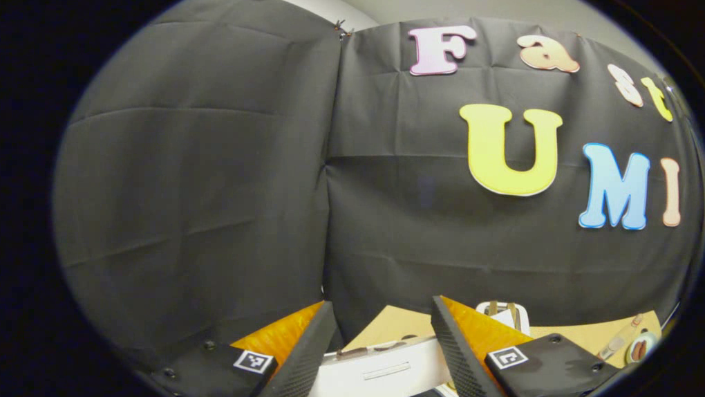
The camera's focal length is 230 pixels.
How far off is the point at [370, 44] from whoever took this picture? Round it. Approximately 80 cm.
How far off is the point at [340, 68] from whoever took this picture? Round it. Approximately 89 cm.
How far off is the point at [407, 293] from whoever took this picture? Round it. Approximately 71 cm.
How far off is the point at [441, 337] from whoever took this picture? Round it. Approximately 10 cm.
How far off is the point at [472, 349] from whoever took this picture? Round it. Approximately 7 cm.
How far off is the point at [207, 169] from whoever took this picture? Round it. Approximately 54 cm.
